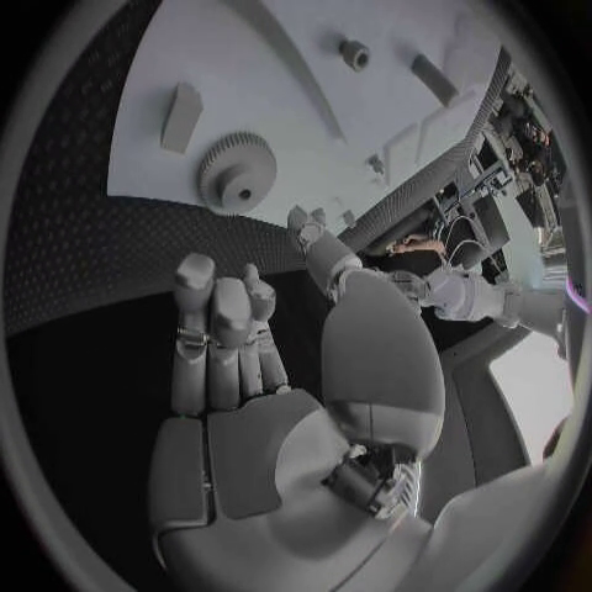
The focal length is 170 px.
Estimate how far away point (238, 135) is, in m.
0.084
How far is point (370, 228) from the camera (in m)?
0.486
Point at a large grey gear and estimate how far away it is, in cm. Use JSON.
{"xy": [234, 175], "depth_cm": 9.2}
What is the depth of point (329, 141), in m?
0.124
